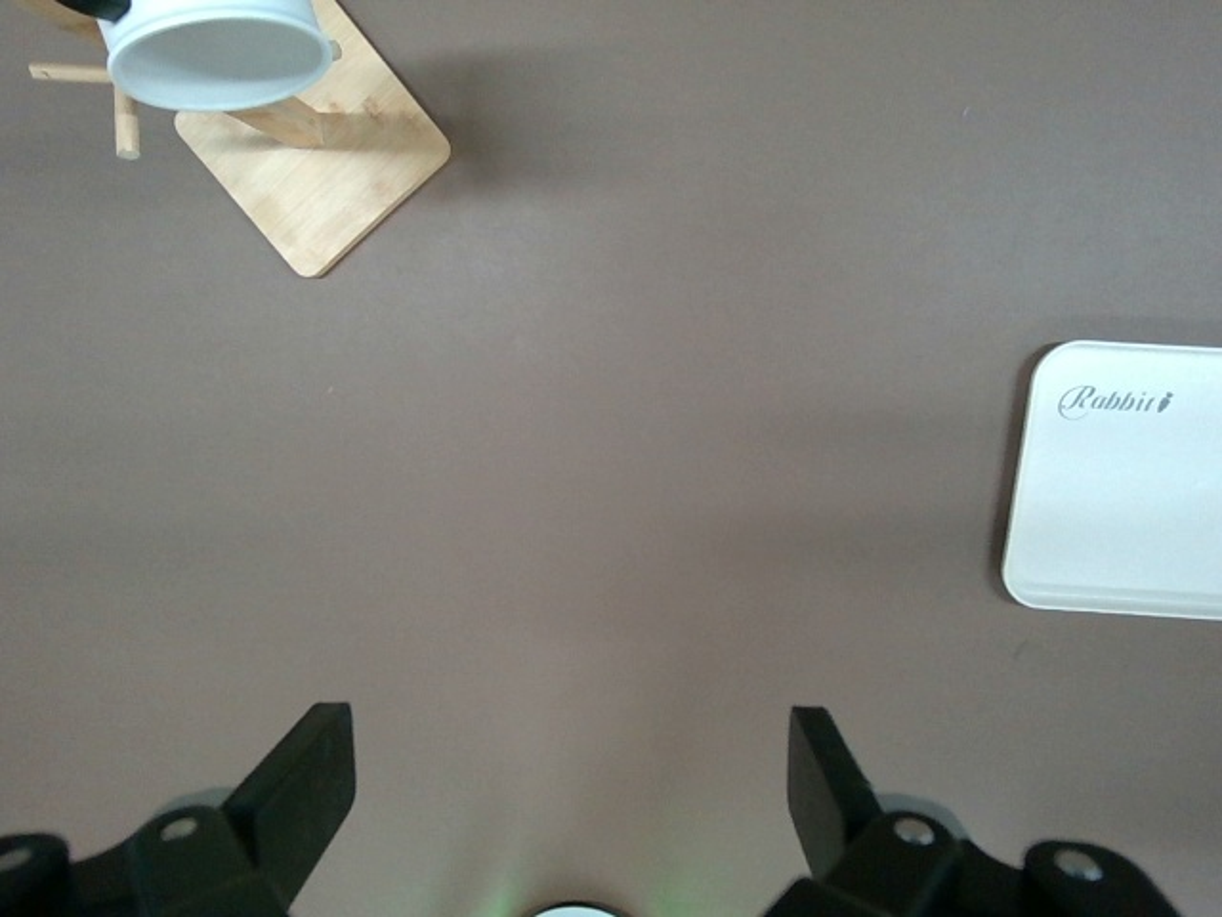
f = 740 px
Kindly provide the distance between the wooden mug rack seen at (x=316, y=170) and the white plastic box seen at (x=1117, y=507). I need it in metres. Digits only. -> 0.700
